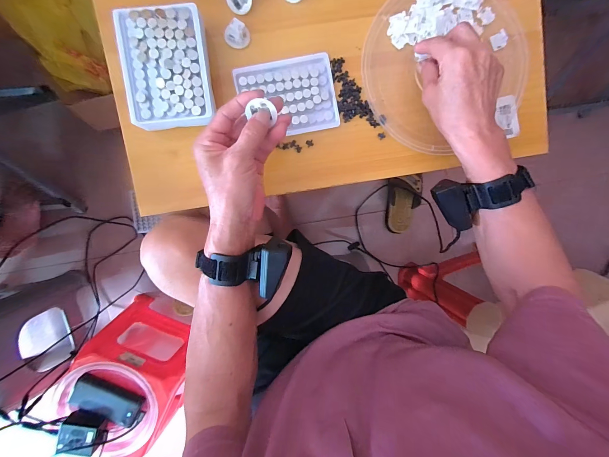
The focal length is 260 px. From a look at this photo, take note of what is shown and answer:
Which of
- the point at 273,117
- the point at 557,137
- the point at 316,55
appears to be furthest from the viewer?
the point at 557,137

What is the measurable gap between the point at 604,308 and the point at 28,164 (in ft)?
4.135

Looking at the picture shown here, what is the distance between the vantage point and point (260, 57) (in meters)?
0.353

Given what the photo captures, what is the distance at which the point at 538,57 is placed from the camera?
1.184 ft

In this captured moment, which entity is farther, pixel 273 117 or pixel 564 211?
pixel 564 211

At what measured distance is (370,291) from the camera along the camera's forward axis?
16.31 inches

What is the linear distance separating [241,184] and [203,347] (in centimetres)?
18.7

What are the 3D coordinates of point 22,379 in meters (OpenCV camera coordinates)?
(-0.591, 0.317, 0.550)

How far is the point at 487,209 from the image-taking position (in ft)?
1.103

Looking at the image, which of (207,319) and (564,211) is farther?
(564,211)

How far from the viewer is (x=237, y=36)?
33.6cm

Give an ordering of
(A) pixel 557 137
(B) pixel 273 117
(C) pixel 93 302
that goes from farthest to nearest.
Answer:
(A) pixel 557 137
(C) pixel 93 302
(B) pixel 273 117

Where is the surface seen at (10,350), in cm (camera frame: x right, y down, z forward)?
(-61.5, 25.6, 54.9)

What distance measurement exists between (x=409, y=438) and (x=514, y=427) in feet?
0.241

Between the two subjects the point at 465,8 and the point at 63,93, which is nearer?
the point at 465,8

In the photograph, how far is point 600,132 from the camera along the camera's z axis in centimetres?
80.3

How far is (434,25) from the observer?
13.56 inches

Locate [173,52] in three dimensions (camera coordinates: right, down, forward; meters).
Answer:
(-0.152, -0.205, 0.304)

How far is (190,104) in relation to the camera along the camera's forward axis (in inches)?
12.38

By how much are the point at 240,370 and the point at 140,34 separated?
40.2cm

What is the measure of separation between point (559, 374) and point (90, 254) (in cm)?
104.8

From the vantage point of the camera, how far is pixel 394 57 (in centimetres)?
35.7

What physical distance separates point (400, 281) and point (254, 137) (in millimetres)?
752
